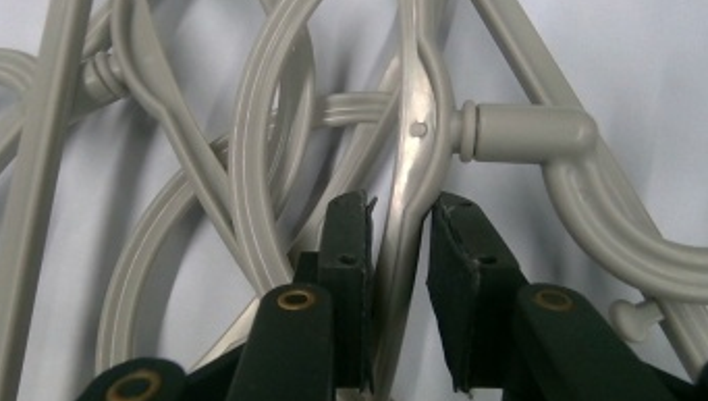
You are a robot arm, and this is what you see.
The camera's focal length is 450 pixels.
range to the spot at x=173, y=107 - 120mm
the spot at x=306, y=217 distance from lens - 119mm
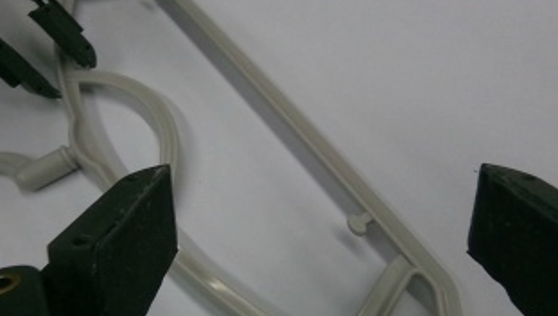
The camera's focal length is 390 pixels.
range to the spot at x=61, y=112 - 222mm
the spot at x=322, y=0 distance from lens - 277mm
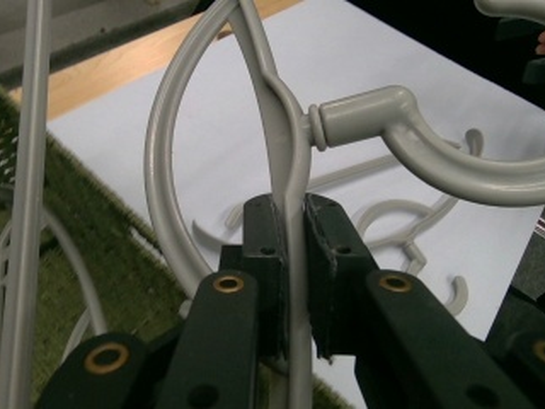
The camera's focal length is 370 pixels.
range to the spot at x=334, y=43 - 619mm
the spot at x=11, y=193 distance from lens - 320mm
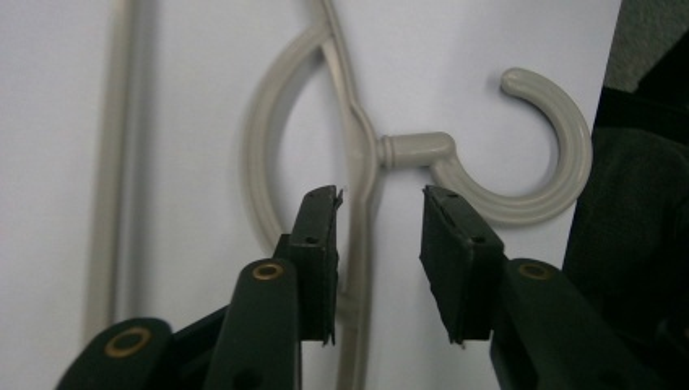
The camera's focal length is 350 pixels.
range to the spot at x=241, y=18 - 155mm
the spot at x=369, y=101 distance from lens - 144mm
